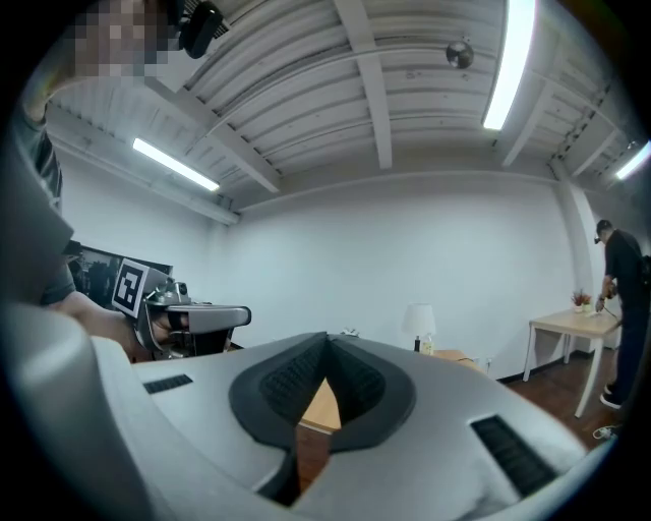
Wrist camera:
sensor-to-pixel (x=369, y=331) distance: 5ft.
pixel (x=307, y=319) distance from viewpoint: 6ft.
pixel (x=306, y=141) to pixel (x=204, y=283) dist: 10ft.
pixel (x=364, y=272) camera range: 5ft.
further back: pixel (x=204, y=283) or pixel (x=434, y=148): Pixel (x=204, y=283).
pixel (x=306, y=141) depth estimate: 5ft.
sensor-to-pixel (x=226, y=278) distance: 8ft.
